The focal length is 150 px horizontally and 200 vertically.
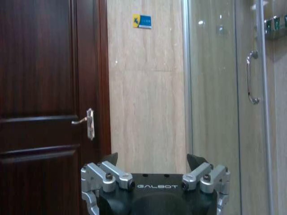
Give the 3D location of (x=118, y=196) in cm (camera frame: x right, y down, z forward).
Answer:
(-2.2, 5.5, 12.0)

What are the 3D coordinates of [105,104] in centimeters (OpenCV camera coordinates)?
(-23.1, -1.6, 84.7)

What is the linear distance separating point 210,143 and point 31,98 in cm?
104.4

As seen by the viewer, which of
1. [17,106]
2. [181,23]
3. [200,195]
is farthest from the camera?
[181,23]

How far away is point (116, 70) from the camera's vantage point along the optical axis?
2.903 feet

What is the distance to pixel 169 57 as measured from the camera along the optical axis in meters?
0.98

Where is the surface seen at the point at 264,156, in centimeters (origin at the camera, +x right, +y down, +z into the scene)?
(46.2, 14.1, 56.6)

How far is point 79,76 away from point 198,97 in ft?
2.46

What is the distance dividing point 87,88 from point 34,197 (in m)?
0.56

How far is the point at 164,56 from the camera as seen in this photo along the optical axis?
967 mm

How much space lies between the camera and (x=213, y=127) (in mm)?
783

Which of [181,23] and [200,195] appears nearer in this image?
[200,195]

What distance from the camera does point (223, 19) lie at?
719mm

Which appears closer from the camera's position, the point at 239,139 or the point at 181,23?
the point at 239,139

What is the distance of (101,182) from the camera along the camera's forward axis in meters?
0.13

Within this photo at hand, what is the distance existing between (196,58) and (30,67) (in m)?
1.02

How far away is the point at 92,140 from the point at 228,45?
85.4 cm

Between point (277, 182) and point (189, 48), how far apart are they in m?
1.09

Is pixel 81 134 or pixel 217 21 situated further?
pixel 81 134

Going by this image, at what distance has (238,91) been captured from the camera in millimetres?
642

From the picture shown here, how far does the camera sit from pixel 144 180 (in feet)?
0.44

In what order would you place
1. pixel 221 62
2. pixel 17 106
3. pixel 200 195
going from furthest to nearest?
pixel 17 106, pixel 221 62, pixel 200 195

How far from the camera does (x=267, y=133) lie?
555mm
